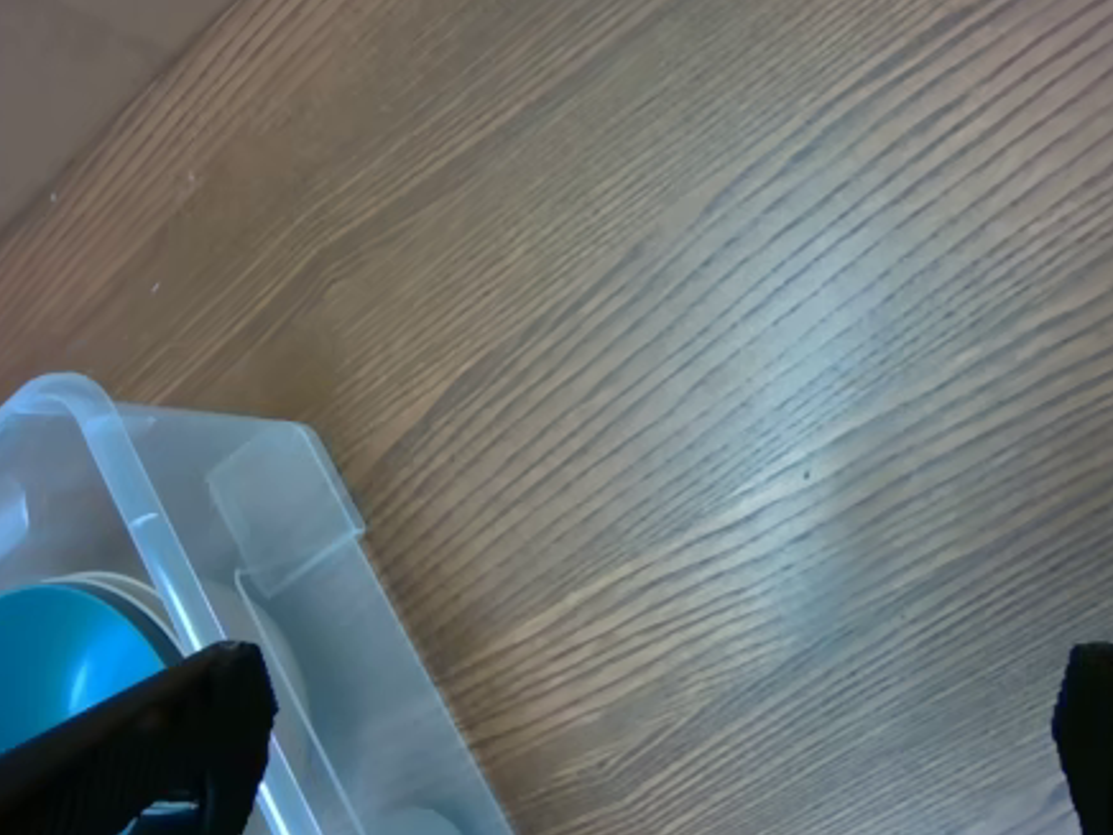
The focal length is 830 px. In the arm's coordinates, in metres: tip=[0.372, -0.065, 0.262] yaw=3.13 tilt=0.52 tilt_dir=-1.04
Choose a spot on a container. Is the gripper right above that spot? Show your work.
Container: at (371, 749)
Going straight down, the gripper lands at: (831, 477)
Gap right in the image ≈ -0.229 m
Gap up in the image ≈ -0.149 m
Image right, in the arm's axes = (cos(yaw), sin(yaw)) = (cos(3.13), sin(3.13)) = (-1.000, 0.012)
Image up, in the arm's axes = (-sin(yaw), cos(yaw)) = (-0.012, -1.000)
Move = gap right × image right + gap up × image up = -0.229 × (-1.000, 0.012) + (-0.149) × (-0.012, -1.000) = (0.231, 0.146) m
Goal = tip + move = (0.372, -0.065) + (0.231, 0.146) = (0.603, 0.081) m
Distance to move = √(0.231² + 0.146²) = 0.273 m
Lined up (within 0.02 m)? 0.273 ≥ 0.02, so no
